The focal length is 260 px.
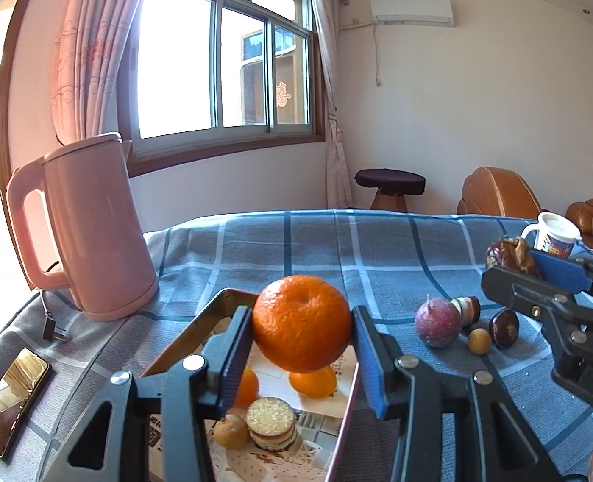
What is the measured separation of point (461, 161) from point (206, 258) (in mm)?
2444

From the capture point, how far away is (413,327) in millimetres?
255

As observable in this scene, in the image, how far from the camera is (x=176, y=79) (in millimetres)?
1036

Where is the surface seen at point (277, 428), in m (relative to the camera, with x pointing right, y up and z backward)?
(-0.013, -0.122, -0.137)

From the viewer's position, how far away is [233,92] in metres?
1.40

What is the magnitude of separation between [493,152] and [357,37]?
1722mm

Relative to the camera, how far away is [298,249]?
38.4 cm

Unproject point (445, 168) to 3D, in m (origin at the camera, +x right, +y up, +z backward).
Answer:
(1.400, 0.689, -2.090)

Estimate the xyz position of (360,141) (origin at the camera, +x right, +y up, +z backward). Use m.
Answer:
(0.637, 0.995, -2.393)

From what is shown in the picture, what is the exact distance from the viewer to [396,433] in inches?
5.72

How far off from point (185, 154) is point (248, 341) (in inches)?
48.10

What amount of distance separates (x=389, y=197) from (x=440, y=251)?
174.3 cm

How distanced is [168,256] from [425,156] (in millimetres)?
2418

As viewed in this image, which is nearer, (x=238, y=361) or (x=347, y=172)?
(x=238, y=361)

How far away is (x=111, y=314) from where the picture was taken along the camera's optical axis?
0.871 feet

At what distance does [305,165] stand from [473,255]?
1.86 meters

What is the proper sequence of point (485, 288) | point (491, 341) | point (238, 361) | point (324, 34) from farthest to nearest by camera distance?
point (324, 34), point (491, 341), point (485, 288), point (238, 361)

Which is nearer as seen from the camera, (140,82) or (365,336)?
(365,336)

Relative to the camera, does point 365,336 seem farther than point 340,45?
No

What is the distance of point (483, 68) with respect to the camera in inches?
58.51

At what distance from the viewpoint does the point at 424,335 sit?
0.22 meters

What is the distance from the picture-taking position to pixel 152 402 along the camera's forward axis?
0.202 ft

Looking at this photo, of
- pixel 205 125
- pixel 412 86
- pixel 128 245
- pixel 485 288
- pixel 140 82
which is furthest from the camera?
pixel 412 86
